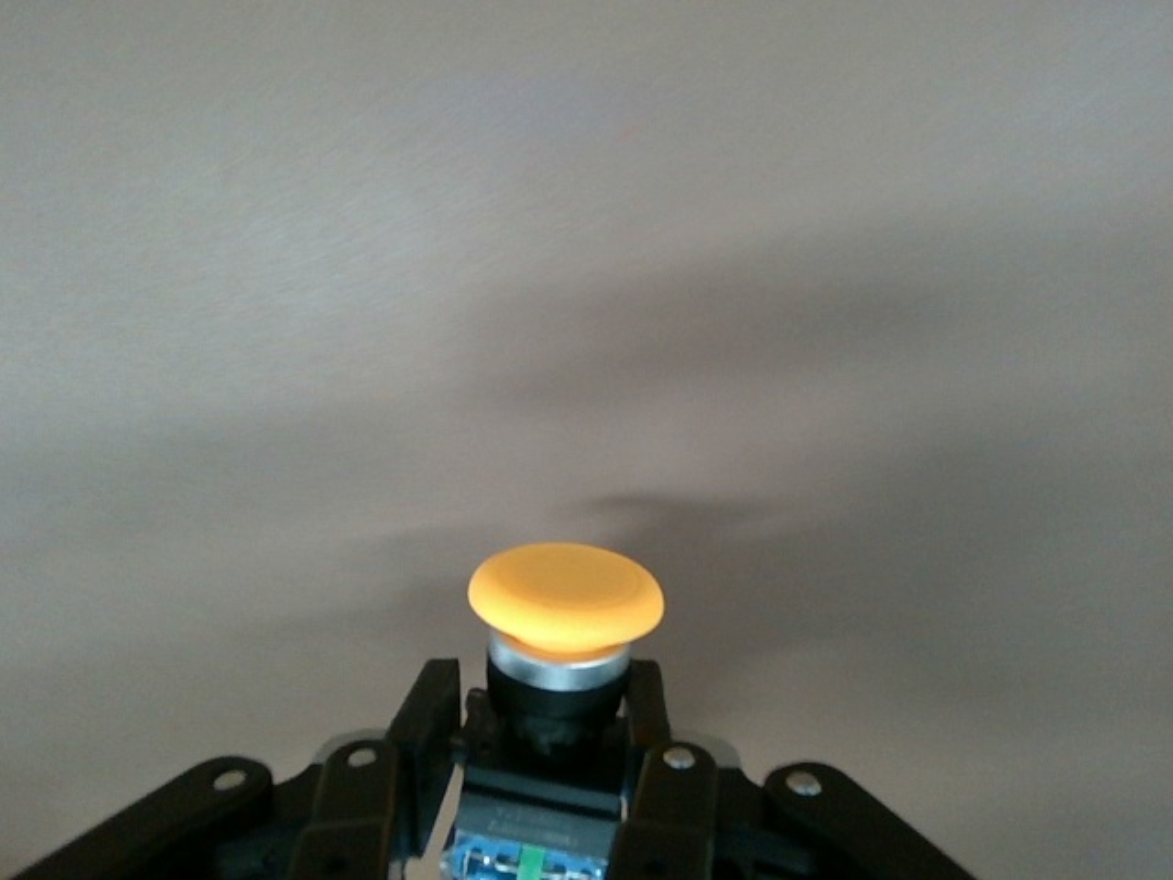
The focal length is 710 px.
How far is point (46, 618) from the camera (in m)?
0.221
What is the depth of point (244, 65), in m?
0.181
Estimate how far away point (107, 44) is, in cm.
18.2
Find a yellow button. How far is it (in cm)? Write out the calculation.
Location: (572, 600)
Opposite edges: (470, 600), (662, 600)
Size in the image = 662 - 470 = 192 px
Physical size ≈ 3.9 cm
Distance = focal length · physical size / size in the image = 710 · 3.9 / 192 = 14.4 cm
